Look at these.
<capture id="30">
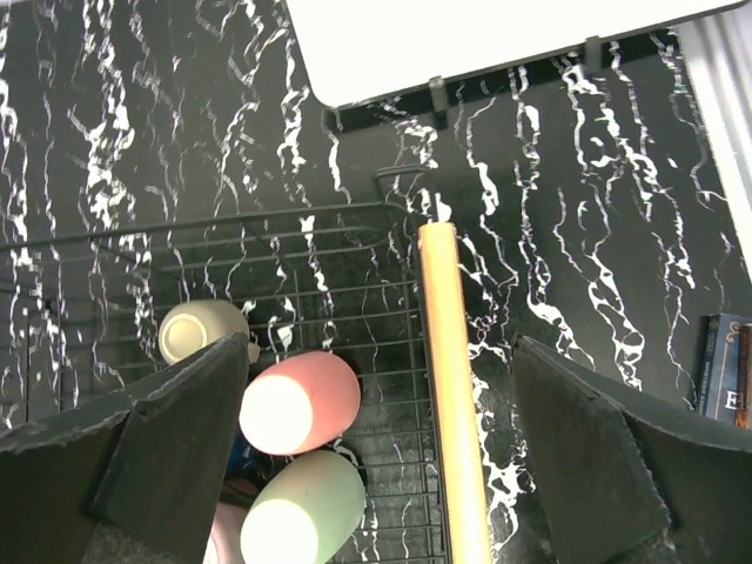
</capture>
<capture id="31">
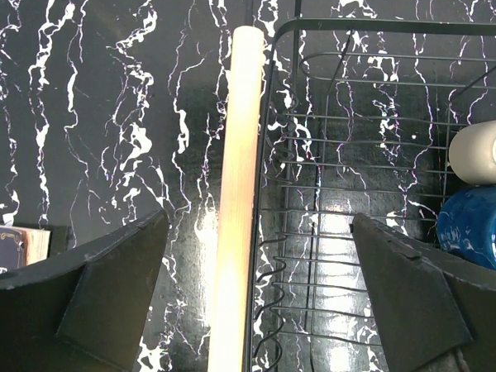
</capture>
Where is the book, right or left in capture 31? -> Left
